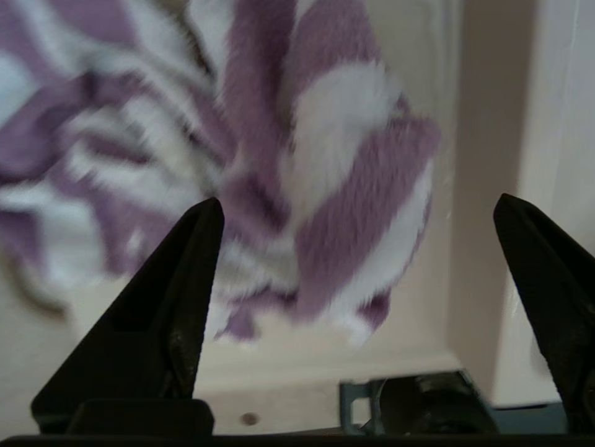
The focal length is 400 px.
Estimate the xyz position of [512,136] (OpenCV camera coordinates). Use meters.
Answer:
(0.085, -0.034, 0.154)

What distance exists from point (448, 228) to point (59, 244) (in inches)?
7.88

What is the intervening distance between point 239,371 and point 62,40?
0.19m

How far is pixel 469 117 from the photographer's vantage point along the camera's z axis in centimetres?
18.4

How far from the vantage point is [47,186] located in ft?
0.60

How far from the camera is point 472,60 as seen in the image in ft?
0.57

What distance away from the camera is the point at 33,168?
0.18 m

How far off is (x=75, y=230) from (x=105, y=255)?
0.02 meters

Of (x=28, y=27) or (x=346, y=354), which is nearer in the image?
(x=28, y=27)

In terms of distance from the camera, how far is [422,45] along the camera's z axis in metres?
0.19

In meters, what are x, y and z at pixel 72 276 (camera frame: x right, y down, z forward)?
(-0.111, 0.026, 0.205)

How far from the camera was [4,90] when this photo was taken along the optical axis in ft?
0.57

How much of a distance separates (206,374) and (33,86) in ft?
0.58

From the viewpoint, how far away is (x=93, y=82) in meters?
0.17

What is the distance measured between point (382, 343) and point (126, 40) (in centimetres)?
20.4

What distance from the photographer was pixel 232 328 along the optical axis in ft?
0.77

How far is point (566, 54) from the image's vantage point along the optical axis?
13.4cm

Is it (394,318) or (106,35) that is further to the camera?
(394,318)

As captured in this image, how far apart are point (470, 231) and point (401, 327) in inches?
3.04

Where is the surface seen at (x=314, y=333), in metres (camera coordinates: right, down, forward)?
(0.011, 0.066, 0.242)
